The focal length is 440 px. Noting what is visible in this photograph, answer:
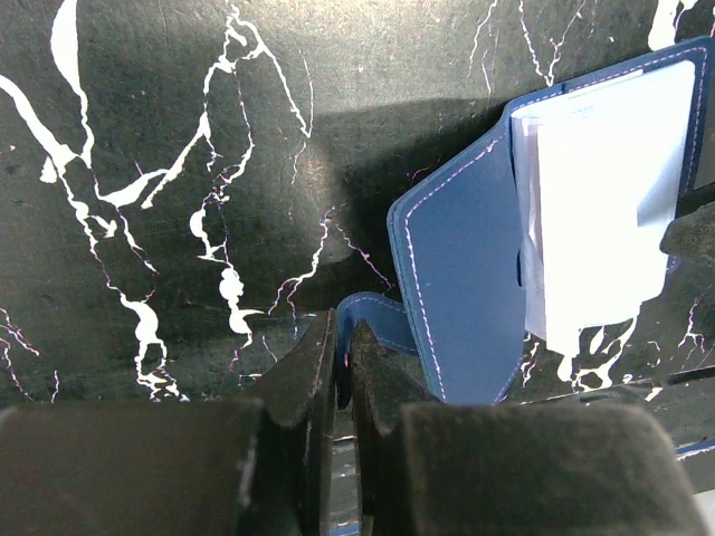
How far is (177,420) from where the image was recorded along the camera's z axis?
0.033 meters

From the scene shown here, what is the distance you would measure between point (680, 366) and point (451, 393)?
194 mm

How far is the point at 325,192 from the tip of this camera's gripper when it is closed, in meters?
0.047

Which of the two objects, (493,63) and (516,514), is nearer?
(516,514)

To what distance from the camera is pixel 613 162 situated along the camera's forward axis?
147 mm

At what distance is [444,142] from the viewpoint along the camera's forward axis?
0.155 m

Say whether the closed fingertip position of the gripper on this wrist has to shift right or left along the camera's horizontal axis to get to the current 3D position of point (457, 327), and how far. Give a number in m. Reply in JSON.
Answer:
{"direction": "right", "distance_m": 0.035}

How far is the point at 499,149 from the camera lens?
0.454 ft

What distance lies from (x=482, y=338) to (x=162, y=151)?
0.120 meters

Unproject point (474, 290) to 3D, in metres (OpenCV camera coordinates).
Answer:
(0.040, 0.006, 0.140)

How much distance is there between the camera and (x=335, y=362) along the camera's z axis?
0.113m

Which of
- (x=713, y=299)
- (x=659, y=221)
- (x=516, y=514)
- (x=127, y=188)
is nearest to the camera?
(x=516, y=514)

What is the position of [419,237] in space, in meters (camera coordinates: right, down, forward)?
(0.018, -0.009, 0.114)

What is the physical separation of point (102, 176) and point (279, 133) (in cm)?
5.6

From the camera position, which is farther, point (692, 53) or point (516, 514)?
point (692, 53)

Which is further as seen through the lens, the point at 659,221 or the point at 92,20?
the point at 659,221

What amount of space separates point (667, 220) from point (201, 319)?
0.185m

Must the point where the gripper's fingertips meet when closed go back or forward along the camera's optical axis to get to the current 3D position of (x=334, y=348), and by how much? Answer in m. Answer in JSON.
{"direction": "back", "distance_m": 0.035}

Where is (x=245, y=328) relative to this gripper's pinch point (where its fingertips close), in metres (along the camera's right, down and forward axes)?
(-0.039, 0.004, 0.021)

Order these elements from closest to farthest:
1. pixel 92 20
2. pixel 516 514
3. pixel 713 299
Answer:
pixel 516 514 → pixel 92 20 → pixel 713 299

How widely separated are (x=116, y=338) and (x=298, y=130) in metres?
0.100

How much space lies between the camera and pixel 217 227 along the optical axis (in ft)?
0.491

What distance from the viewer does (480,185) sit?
0.433ft

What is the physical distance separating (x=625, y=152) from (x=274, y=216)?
12.3 cm

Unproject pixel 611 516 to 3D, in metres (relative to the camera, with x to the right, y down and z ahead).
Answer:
(0.017, 0.016, 0.029)

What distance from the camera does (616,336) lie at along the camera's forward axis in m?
0.225

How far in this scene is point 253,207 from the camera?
5.88 inches
